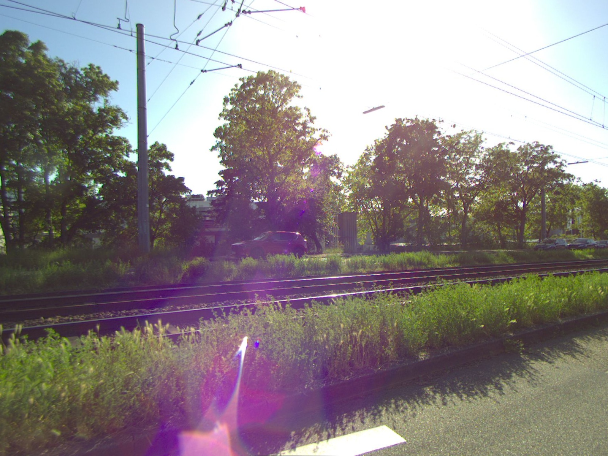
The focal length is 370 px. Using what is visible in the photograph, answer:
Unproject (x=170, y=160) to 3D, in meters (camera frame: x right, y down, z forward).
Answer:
(-8.80, -4.30, 24.45)

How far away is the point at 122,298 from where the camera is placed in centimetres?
858

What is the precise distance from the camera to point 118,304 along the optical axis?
822cm

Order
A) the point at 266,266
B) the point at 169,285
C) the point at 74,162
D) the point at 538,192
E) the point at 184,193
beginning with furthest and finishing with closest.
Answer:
the point at 538,192 → the point at 184,193 → the point at 74,162 → the point at 266,266 → the point at 169,285

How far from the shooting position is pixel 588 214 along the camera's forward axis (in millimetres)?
61489

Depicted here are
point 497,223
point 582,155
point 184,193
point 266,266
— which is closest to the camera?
point 266,266

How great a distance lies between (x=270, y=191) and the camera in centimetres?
2710

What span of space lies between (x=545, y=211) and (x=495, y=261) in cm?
4759

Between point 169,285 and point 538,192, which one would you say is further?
point 538,192

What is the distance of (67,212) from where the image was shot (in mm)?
23917

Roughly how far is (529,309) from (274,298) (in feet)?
15.9

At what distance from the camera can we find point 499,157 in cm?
3904

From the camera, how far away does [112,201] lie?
2232 cm

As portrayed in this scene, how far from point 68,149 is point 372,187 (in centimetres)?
2718

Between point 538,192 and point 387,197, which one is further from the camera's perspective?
point 538,192

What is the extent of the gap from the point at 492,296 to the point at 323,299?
3.69 m

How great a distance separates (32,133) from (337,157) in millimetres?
32884

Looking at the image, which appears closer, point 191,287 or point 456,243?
point 191,287

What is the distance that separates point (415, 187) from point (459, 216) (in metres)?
12.0

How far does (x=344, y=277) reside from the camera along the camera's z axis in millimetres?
12603

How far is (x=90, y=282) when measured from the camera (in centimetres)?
931

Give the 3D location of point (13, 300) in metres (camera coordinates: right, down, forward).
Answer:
(-6.34, 1.52, 7.96)

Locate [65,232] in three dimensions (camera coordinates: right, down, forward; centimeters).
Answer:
(-1364, 25, 2102)
